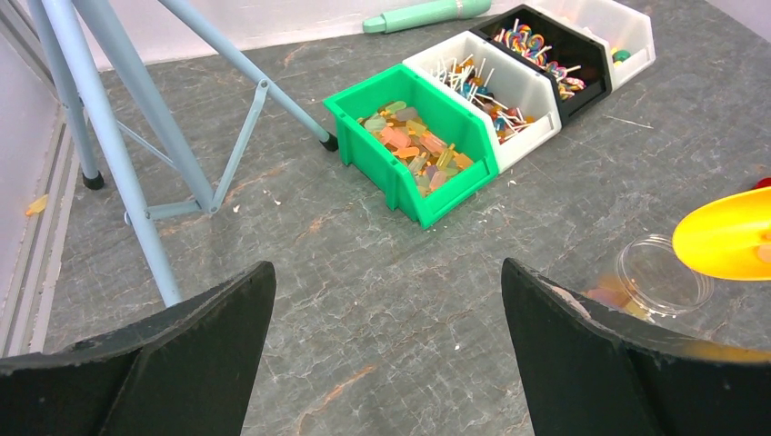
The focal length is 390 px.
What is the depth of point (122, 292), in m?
0.39
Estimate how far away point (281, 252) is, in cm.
42.3
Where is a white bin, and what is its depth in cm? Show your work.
Pixel: (520, 88)
Edge pixels: (447, 39), (540, 144)
Apparent size = sqrt((540 - 447)**2 + (144 - 39)**2) = 140 px
True size ~ 18.6 cm
Distance = focal length * true size / apparent size = 390 * 18.6 / 140 = 51.8 cm
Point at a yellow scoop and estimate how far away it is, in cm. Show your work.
Pixel: (721, 236)
Edge pixels: (721, 199), (721, 278)
Apparent size = 278 - 199 = 79 px
True size ~ 5.7 cm
Distance = focal length * true size / apparent size = 390 * 5.7 / 79 = 28.1 cm
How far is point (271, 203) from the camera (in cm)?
45.9
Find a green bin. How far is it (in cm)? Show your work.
Pixel: (397, 84)
Edge pixels: (355, 85), (468, 196)
Apparent size = sqrt((468 - 355)**2 + (196 - 85)**2) = 158 px
True size ~ 18.4 cm
Distance = focal length * true size / apparent size = 390 * 18.4 / 158 = 45.4 cm
